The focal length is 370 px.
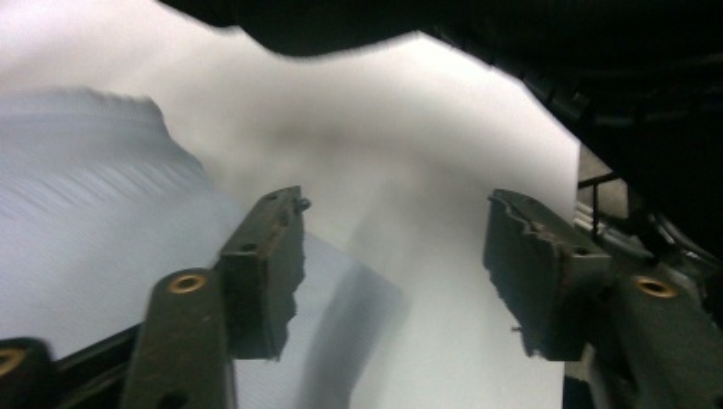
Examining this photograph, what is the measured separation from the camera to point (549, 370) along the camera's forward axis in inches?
7.07

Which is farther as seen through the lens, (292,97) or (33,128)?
(292,97)

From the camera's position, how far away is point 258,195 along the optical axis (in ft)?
0.65

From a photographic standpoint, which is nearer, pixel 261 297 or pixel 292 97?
pixel 261 297

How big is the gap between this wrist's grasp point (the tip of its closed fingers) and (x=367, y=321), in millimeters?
70

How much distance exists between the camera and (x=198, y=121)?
0.22 m

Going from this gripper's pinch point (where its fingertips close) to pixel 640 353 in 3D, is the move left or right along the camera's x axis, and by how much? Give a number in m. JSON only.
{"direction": "right", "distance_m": 0.032}

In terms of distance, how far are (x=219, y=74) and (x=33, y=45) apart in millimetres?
106

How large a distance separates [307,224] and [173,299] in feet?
0.43

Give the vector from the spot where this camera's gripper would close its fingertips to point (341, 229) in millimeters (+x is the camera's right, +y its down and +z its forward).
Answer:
(-20, 5, 84)

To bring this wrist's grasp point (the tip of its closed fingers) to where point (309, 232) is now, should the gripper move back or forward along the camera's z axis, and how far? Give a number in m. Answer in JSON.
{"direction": "forward", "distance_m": 0.077}

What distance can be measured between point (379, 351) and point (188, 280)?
0.12 metres

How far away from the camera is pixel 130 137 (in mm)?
155

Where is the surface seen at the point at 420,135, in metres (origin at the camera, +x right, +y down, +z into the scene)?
(0.040, -0.048, 0.254)

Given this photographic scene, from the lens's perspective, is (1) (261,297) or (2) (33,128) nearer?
(1) (261,297)

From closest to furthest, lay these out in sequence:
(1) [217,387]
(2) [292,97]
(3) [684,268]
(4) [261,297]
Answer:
(1) [217,387] → (4) [261,297] → (2) [292,97] → (3) [684,268]

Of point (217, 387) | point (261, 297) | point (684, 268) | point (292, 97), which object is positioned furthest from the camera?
point (684, 268)

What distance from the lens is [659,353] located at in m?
0.05

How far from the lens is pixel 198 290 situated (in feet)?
0.21

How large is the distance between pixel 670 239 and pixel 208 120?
0.69 meters

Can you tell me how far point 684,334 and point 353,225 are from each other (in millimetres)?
154

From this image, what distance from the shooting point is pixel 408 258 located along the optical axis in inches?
7.73

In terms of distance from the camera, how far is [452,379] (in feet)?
0.54

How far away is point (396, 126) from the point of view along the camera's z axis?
0.25 meters

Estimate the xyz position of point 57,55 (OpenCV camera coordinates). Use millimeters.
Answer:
(-183, -90, 220)

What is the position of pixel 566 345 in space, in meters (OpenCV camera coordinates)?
(0.043, 0.029, 0.076)

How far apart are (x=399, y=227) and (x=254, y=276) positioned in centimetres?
14.2
